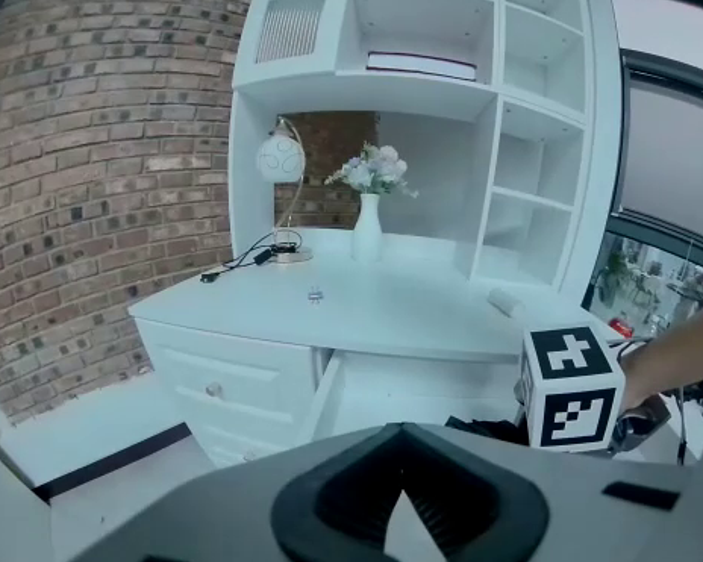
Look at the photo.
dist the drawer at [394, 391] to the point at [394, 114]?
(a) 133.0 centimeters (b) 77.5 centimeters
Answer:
(a) 133.0 centimeters
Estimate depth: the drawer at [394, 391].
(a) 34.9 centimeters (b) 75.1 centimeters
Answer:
(a) 34.9 centimeters
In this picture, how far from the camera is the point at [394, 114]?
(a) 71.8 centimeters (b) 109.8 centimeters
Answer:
(b) 109.8 centimeters
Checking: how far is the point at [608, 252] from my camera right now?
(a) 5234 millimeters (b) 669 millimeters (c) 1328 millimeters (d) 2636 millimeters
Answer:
(b) 669 millimeters
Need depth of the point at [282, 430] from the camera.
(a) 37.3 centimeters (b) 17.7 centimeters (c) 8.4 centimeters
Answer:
(a) 37.3 centimeters
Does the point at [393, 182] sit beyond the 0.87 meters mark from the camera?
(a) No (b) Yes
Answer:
(a) No
